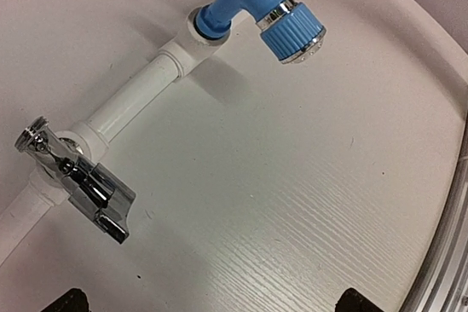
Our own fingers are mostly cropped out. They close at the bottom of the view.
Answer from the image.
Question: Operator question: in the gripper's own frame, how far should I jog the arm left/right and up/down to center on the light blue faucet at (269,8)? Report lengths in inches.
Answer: 1.3 in to the right / 4.0 in up

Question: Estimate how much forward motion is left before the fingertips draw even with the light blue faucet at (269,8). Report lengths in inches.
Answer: ~4.7 in

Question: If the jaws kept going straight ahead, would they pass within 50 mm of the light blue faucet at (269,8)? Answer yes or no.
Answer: no

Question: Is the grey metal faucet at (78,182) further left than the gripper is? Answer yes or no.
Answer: yes

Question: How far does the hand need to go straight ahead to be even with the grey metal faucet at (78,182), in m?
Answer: ~0.054 m

